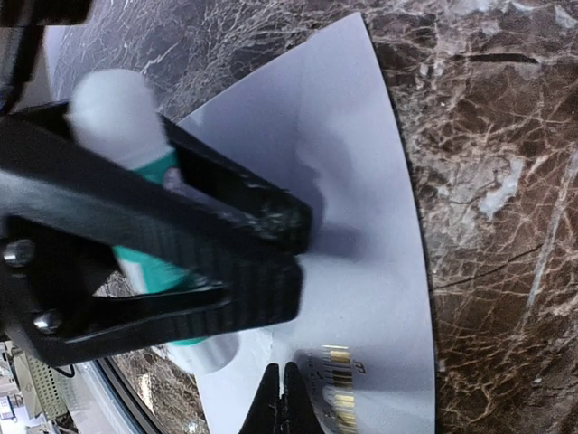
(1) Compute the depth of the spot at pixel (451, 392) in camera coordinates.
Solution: 64 mm
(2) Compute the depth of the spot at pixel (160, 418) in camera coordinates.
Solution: 175 mm
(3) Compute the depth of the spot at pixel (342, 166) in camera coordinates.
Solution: 83 mm
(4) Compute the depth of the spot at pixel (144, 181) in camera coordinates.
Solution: 55 mm
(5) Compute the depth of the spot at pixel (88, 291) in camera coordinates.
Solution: 75 mm
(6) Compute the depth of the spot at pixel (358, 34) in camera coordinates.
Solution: 77 mm
